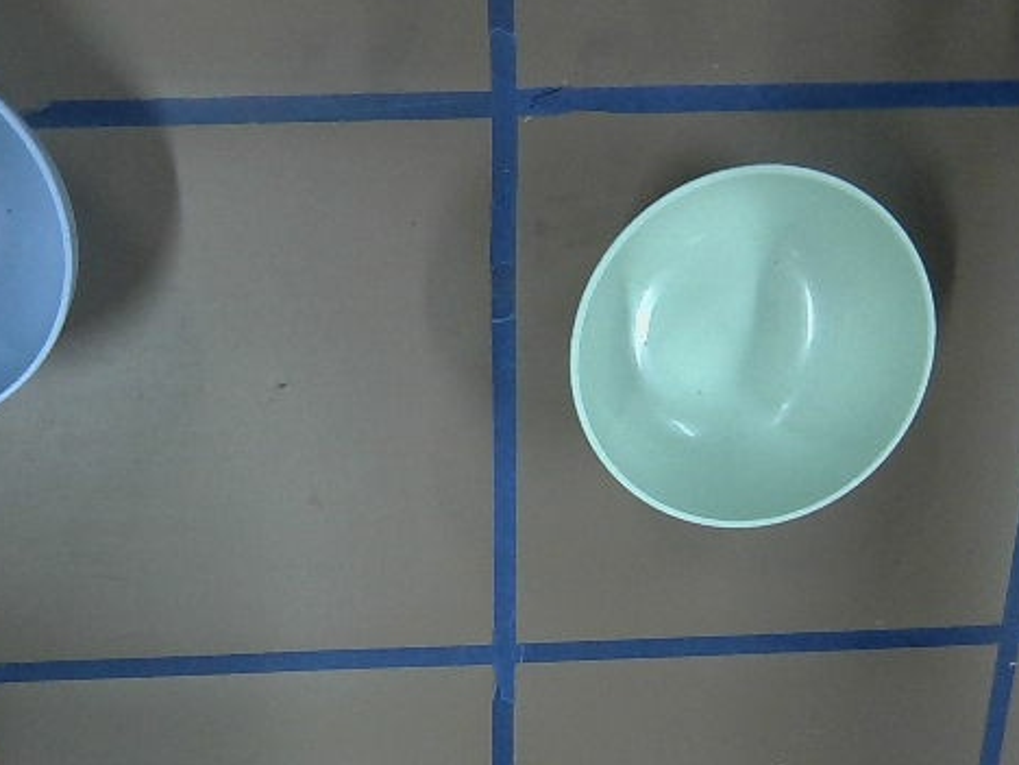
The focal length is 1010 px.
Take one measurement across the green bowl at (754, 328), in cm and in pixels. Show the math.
Actual size ~ 13.5 cm
Edges: (619, 480), (887, 212)
Apparent size = sqrt((887 - 619)**2 + (480 - 212)**2) = 379 px
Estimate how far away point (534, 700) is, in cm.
47.7
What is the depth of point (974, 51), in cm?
39.5
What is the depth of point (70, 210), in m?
0.370
